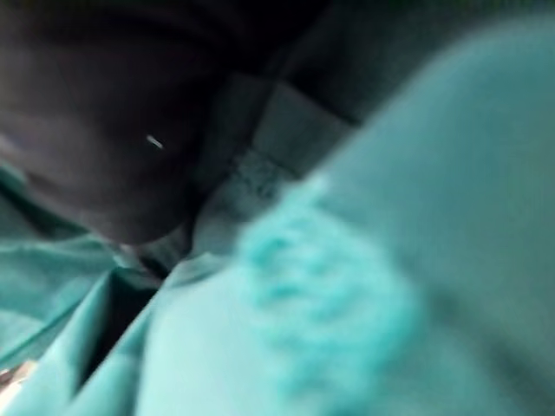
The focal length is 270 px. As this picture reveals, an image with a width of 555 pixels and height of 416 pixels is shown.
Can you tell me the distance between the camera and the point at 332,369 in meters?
0.075

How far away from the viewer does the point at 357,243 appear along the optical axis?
0.090 metres

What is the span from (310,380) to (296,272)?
32mm

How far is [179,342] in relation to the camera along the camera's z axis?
0.064m

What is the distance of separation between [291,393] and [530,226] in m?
0.079

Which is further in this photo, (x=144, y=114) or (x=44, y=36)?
(x=144, y=114)

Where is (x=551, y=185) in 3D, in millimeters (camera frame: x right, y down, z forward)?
(77, -11, 75)

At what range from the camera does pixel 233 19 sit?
0.261 feet

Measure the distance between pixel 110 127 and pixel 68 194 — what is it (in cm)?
3.7

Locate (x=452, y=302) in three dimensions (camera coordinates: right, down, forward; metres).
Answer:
(0.051, 0.022, 0.077)

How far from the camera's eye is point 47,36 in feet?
0.203

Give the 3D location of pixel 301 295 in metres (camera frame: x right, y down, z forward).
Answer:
(0.009, 0.021, 0.078)

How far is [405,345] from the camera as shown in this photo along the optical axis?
0.243 feet

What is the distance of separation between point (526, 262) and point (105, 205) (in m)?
0.138

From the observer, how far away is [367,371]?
7.2cm

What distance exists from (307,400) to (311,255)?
0.124ft

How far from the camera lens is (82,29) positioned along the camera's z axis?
0.070 meters

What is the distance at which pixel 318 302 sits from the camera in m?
0.080
